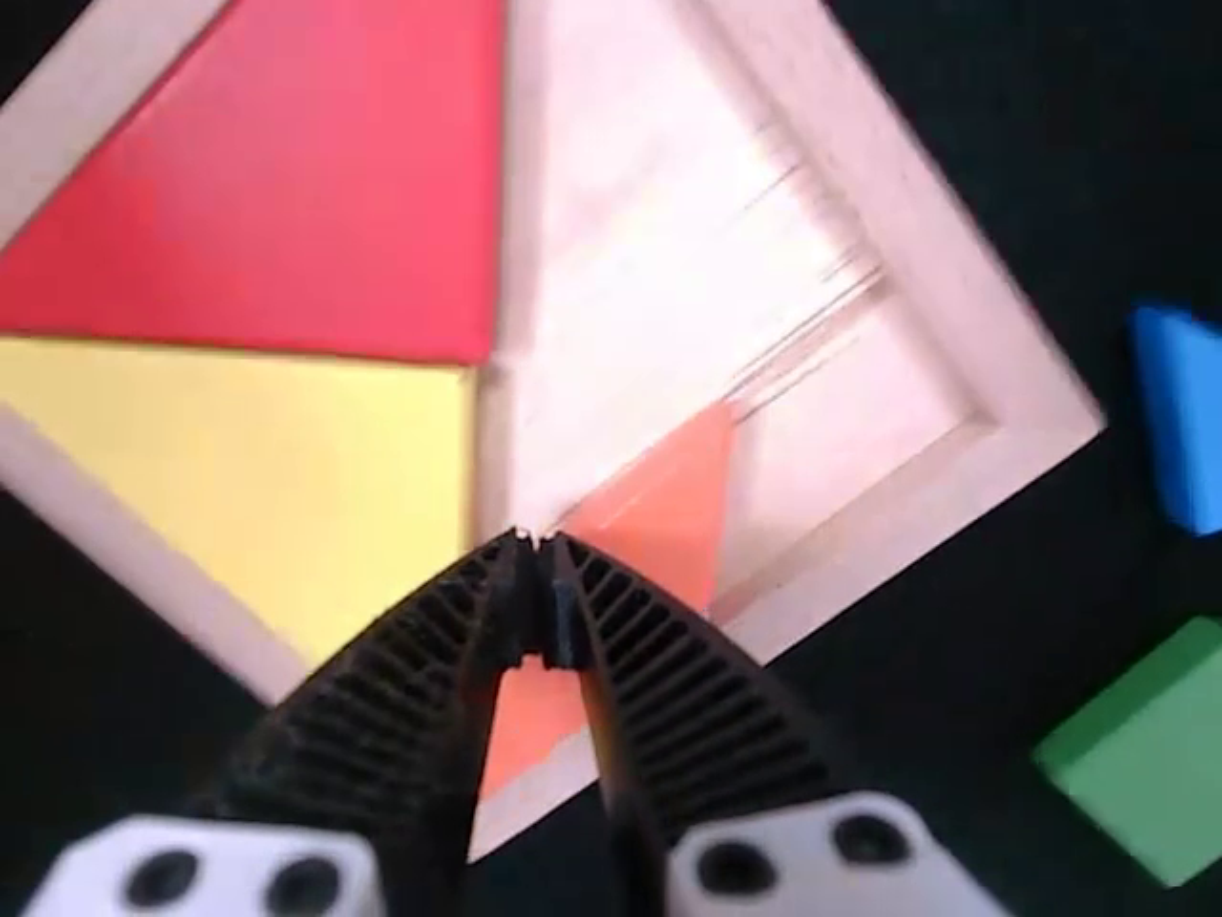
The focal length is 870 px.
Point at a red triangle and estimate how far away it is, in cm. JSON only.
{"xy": [294, 195], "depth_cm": 10.9}
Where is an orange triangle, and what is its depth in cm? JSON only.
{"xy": [655, 516], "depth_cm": 12.6}
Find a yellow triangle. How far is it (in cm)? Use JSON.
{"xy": [308, 478], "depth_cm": 12.1}
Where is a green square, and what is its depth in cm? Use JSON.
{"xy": [1135, 755], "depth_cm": 13.4}
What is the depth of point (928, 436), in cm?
12.5
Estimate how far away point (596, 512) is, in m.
0.13
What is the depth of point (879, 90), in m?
0.11
